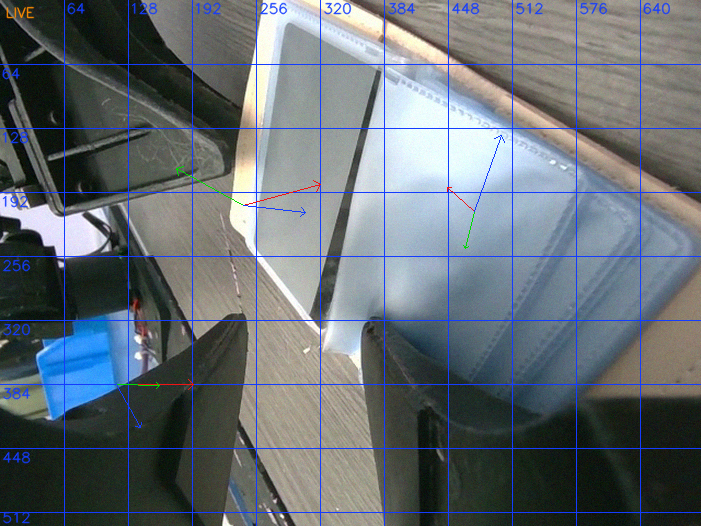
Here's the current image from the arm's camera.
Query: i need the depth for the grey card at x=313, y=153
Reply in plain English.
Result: It's about 15.0 cm away.
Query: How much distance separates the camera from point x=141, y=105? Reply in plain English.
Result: Close to 16.7 cm.
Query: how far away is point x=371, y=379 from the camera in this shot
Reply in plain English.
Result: I'd say 12.6 cm.
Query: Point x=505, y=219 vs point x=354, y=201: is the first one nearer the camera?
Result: Yes.
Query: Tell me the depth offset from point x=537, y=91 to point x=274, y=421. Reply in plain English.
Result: 15.2 cm, approximately.
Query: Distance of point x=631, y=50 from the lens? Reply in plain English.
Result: 8.2 cm.
